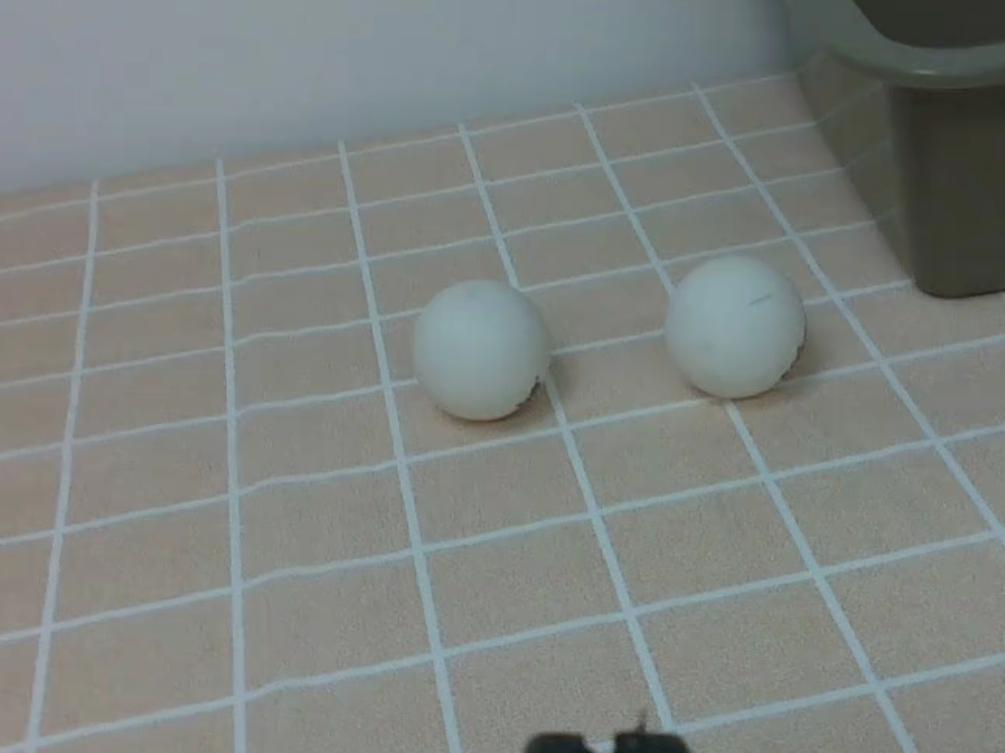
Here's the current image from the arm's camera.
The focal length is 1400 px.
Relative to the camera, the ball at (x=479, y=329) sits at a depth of 38 cm.
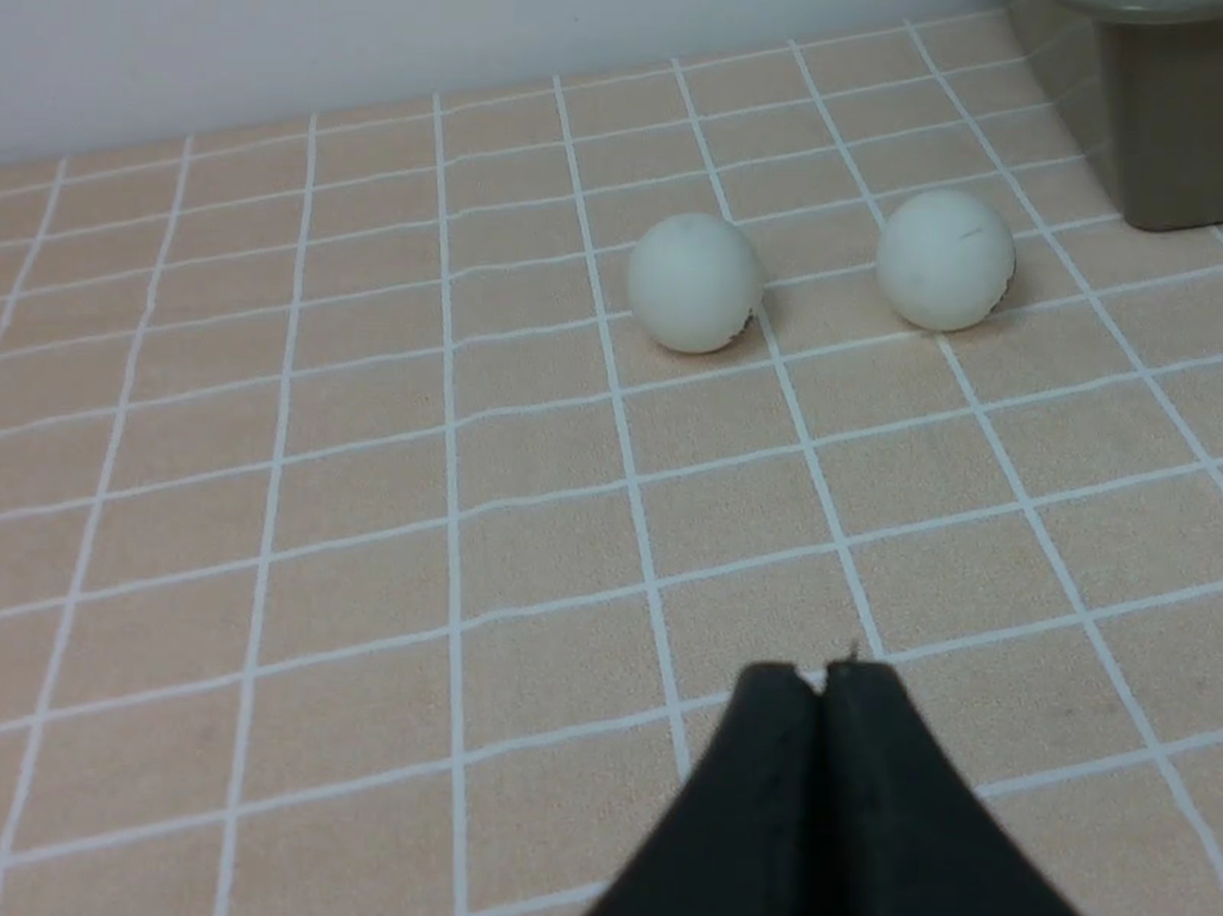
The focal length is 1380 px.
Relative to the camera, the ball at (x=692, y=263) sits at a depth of 38 cm.
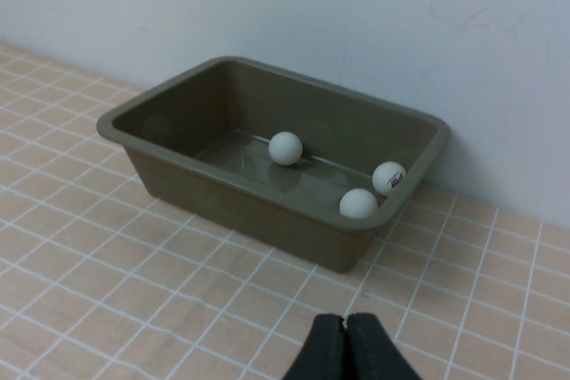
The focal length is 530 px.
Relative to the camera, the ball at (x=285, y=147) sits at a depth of 62 cm.
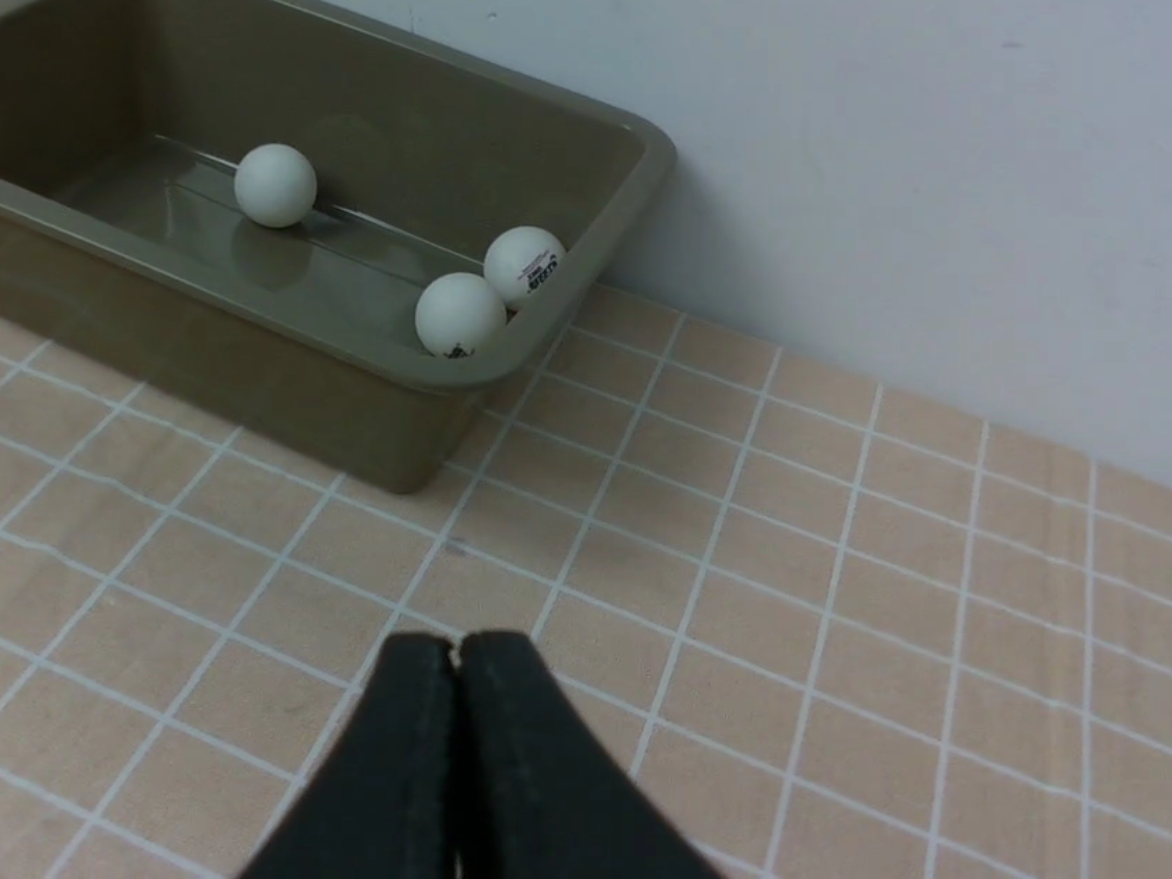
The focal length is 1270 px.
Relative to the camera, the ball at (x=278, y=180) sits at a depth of 60 cm.
